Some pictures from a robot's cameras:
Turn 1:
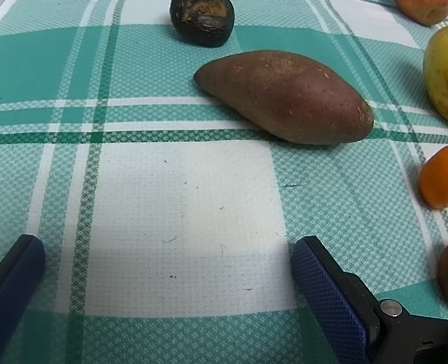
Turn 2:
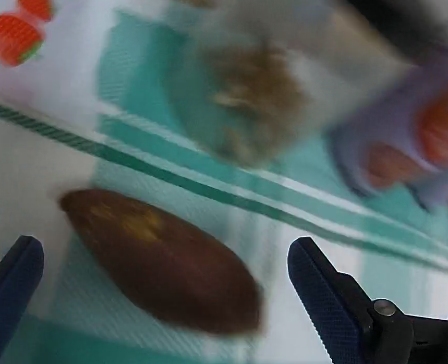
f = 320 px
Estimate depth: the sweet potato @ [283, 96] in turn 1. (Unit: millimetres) 127 mm
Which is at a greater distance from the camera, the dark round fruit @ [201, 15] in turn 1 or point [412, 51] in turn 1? point [412, 51] in turn 1
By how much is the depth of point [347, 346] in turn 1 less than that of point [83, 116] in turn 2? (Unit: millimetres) 63 mm
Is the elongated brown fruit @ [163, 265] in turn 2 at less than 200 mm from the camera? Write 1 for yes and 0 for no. 1
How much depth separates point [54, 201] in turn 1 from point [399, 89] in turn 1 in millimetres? 68 mm
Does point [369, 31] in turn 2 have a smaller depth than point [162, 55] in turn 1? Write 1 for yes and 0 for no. 1
